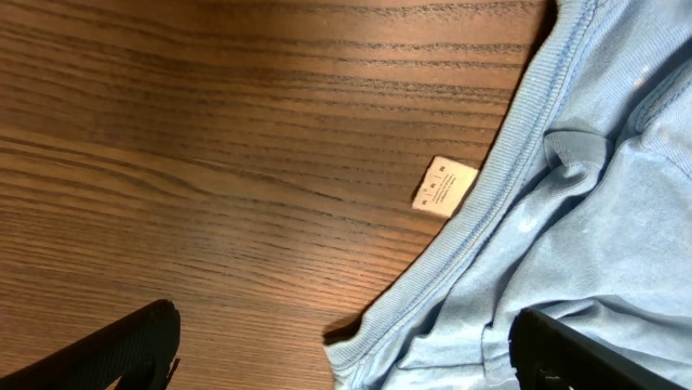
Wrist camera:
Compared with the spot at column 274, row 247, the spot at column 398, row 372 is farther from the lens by 4 cm.
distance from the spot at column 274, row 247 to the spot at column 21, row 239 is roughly 12 cm
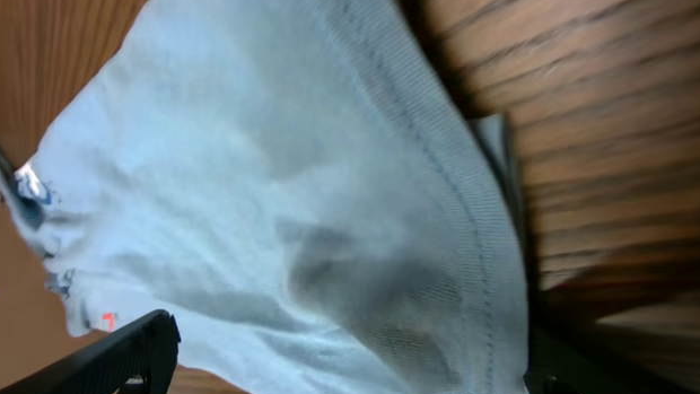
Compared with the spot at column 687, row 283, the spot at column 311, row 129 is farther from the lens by 4 cm.
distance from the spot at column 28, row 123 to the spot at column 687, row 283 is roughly 43 cm
